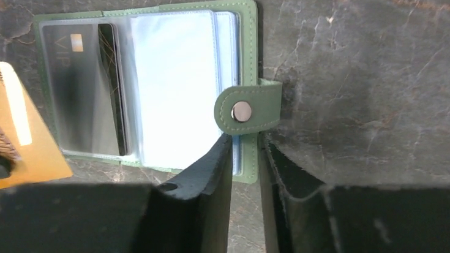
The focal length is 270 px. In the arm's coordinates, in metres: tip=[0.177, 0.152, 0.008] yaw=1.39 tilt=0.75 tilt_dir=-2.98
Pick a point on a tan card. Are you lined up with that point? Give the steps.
Tan card: pixel (23, 143)
Spot straight below the gripper: (246, 135)
Error right in the image ≈ -0.126 m
Error up in the image ≈ -0.005 m
Image right, in the arm's axes = (cos(yaw), sin(yaw)) = (cos(1.39), sin(1.39)) = (0.180, 0.984)
Image up, in the arm's axes = (-sin(yaw), cos(yaw)) = (-0.984, 0.180)
Move = error right × image right + error up × image up = -0.126 × (0.180, 0.984) + (-0.005) × (-0.984, 0.180) = (-0.018, -0.125) m
Target = tip + move = (0.177, 0.152) + (-0.018, -0.125) = (0.159, 0.027) m
Distance to move = √((-0.018)² + (-0.125)²) = 0.126 m
Lined up (within 0.02 m)? 0.126 ≥ 0.02, so no
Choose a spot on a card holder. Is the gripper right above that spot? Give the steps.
Card holder: pixel (232, 13)
Spot straight below the gripper: (246, 135)
Error right in the image ≈ -0.007 m
Error up in the image ≈ 0.067 m
Image right, in the arm's axes = (cos(yaw), sin(yaw)) = (cos(1.39), sin(1.39)) = (0.180, 0.984)
Image up, in the arm's axes = (-sin(yaw), cos(yaw)) = (-0.984, 0.180)
Move = error right × image right + error up × image up = -0.007 × (0.180, 0.984) + 0.067 × (-0.984, 0.180) = (-0.067, 0.005) m
Target = tip + move = (0.177, 0.152) + (-0.067, 0.005) = (0.110, 0.157) m
Distance to move = √((-0.067)² + 0.005²) = 0.067 m
Lined up (within 0.02 m)? 0.067 ≥ 0.02, so no
